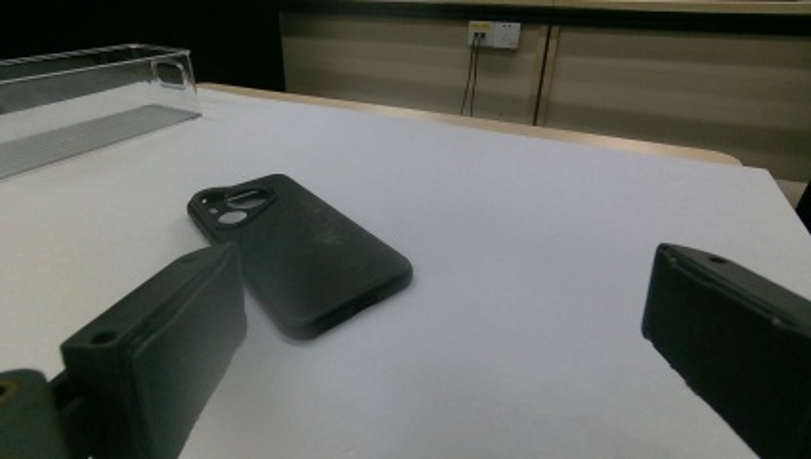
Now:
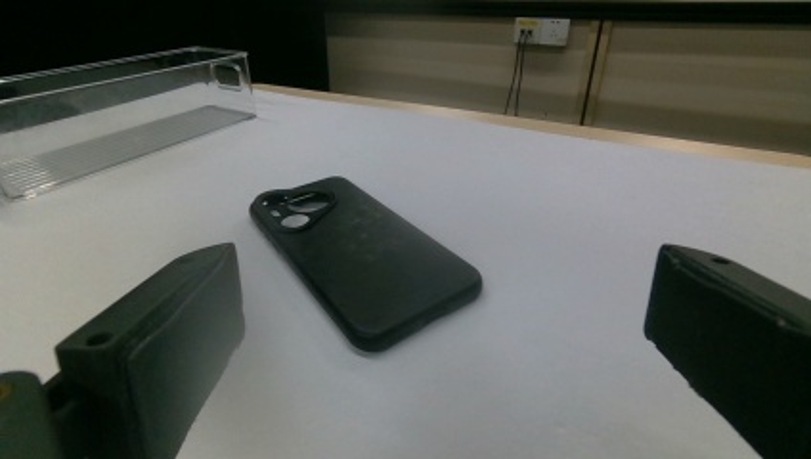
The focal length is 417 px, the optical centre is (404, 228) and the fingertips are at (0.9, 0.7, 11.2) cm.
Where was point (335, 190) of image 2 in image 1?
[275, 187]
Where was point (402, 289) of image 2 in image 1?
[334, 279]
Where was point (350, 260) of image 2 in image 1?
[284, 253]
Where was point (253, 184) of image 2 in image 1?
[193, 183]
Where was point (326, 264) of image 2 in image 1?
[260, 258]
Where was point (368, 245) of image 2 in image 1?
[304, 239]
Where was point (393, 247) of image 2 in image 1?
[327, 240]
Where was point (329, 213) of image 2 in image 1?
[267, 209]
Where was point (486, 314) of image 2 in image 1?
[416, 302]
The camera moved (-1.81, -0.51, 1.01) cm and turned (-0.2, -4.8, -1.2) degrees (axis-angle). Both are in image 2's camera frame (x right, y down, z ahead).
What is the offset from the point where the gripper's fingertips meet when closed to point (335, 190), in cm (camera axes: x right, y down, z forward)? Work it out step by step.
Same point in image 1: (275, 187)
Lens distortion: small
With the camera's turn undone = (275, 187) rotated by (0.2, 4.8, 1.2) degrees = (313, 184)
Parallax in x = 313 - 335 = -22 px
Pixels from centre = 313 - 404 = -91 px
Depth = (focal length · move right - pixels from centre · move ahead) / parallax = (417 · (-1.81) - (-91) · 1.01) / (-22) = (-754.77 - (-91.91)) / (-22) = -662.86 / (-22) = 30.1 cm
Right of the camera = (x - centre x) · depth / focal length = (335 - 404) · 30.1 / 417 = -5.0 cm
Down from the camera = (y - centre y) · depth / focal length = (190 - 228) · 30.1 / 417 = -2.7 cm
From the fingertips = (right, down, depth) - fingertips = (-5.0, -2.7, 30.1) - (0.9, 0.7, 11.2) = (-5.9, -3.4, 18.9) cm
Would closing now pinch that exact spot? no
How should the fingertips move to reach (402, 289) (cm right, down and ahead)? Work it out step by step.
Same point in image 1: (334, 279)
Lens distortion: small
With the camera's turn undone = (334, 279) rotated by (0.2, 4.8, 1.2) degrees = (369, 276)
Parallax in x = 369 - 402 = -33 px
Pixels from centre = 369 - 404 = -35 px
Depth = (focal length · move right - pixels from centre · move ahead) / parallax = (417 · (-1.81) - (-35) · 1.01) / (-33) = (-754.77 - (-35.35)) / (-33) = -719.42 / (-33) = 21.8 cm
Right of the camera = (x - centre x) · depth / focal length = (402 - 404) · 21.8 / 417 = -0.1 cm
Down from the camera = (y - centre y) · depth / focal length = (289 - 228) · 21.8 / 417 = 3.2 cm
From the fingertips = (right, down, depth) - fingertips = (-0.1, 3.2, 21.8) - (0.9, 0.7, 11.2) = (-1.0, 2.5, 10.6) cm
Would closing now pinch that exact spot? no
